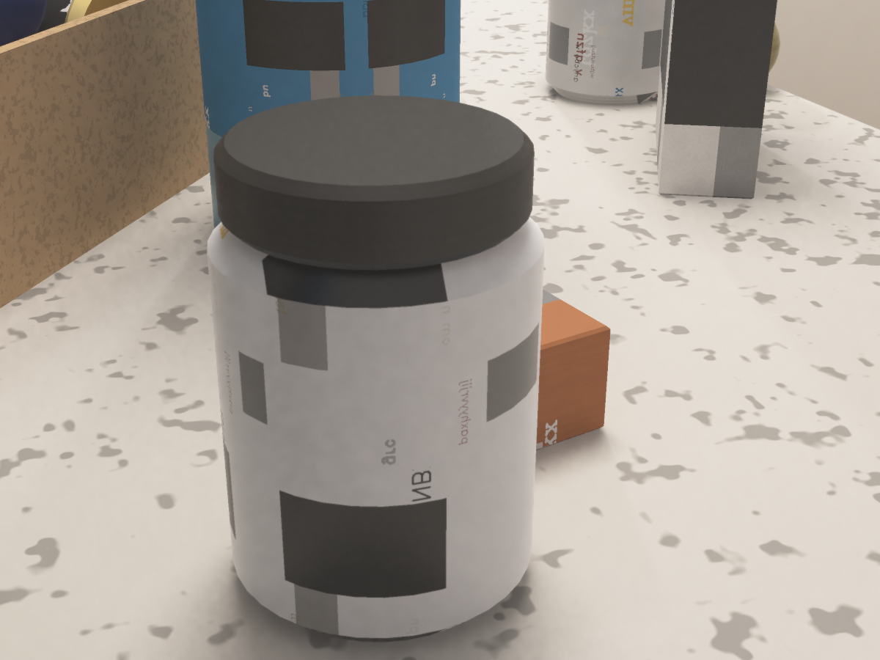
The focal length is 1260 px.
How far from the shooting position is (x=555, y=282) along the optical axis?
407 millimetres

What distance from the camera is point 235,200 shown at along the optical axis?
21.7 cm

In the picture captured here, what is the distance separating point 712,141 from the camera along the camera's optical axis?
0.47 meters

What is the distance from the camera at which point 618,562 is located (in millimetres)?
272

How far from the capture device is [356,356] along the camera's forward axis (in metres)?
0.21

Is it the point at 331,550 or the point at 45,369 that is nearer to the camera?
the point at 331,550

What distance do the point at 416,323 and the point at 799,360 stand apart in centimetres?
18.1

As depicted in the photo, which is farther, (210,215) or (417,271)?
(210,215)

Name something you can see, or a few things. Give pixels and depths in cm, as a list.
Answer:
- jar (378, 360): 21.4 cm

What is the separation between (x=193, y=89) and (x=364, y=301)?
298 millimetres

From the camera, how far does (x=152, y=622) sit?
25.4 cm

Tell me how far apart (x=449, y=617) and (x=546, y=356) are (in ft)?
0.27

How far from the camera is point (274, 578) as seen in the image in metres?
0.24

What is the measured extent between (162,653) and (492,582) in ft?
0.22

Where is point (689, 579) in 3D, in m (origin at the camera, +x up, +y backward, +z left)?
(-0.053, -0.267, -0.053)

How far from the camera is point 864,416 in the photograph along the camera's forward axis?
0.33 metres

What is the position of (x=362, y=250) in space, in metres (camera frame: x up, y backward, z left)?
(0.013, -0.208, 0.013)

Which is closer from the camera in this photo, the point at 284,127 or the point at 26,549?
the point at 284,127
